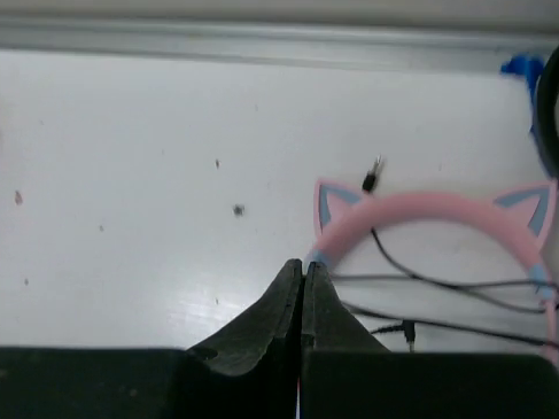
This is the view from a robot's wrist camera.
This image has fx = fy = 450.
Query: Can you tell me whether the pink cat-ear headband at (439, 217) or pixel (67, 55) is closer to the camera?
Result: The pink cat-ear headband at (439, 217)
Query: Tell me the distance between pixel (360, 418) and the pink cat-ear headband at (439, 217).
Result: 31.4cm
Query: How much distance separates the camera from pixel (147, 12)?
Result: 50.6cm
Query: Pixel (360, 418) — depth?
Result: 3.0cm
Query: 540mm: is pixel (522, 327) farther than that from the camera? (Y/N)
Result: N
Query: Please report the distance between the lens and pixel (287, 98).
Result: 41.2cm
